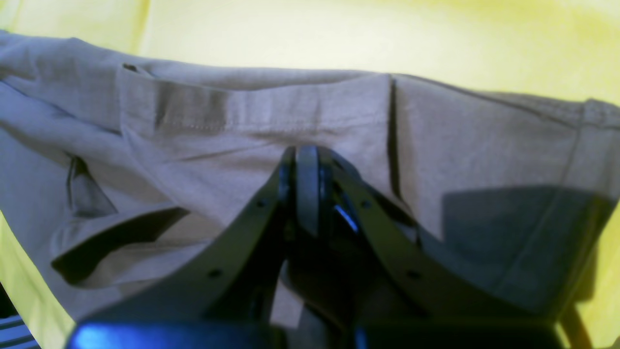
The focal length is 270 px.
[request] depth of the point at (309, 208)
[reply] Roughly 90 mm.
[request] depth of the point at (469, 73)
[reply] Roughly 109 mm.
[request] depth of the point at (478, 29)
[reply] Roughly 107 mm.
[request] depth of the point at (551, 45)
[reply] Roughly 100 mm.
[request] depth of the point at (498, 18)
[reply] Roughly 105 mm.
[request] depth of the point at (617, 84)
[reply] Roughly 93 mm.
